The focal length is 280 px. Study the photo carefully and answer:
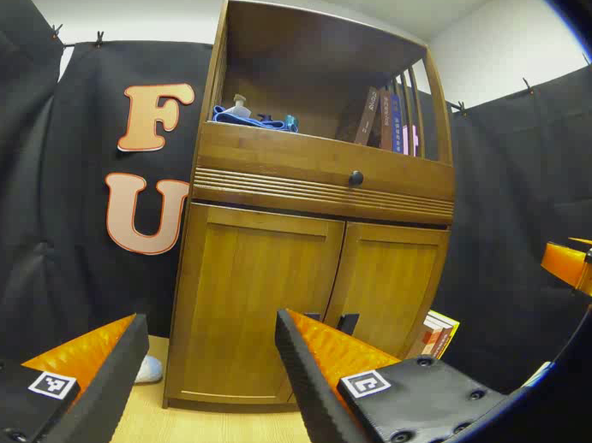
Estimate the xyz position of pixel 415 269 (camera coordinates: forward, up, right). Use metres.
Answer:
(0.577, -0.127, 0.280)

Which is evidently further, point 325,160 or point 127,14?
point 127,14

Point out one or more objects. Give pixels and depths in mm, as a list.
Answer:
- wooden shoe cabinet [314, 162]: 487 mm
- dark knob [355, 179]: 493 mm
- small dark handle [349, 322]: 542 mm
- white shoe [149, 369]: 552 mm

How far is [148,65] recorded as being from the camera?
2.695 feet

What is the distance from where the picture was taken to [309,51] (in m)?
0.706

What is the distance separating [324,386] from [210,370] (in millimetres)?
526

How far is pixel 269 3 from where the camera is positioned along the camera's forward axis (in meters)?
0.499

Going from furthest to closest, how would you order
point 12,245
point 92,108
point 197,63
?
point 197,63 → point 92,108 → point 12,245

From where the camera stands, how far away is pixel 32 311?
0.599m

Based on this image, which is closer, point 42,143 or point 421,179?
point 421,179

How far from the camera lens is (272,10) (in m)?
0.522

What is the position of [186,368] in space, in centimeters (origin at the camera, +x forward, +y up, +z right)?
(47.1, -36.1, -19.8)

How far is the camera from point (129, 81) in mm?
799

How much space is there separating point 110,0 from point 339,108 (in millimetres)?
1437

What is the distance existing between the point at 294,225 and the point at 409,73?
707 mm

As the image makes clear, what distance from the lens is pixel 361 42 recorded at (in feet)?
2.101

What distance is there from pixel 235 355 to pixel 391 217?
0.438 m

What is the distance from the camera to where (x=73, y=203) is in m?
0.760
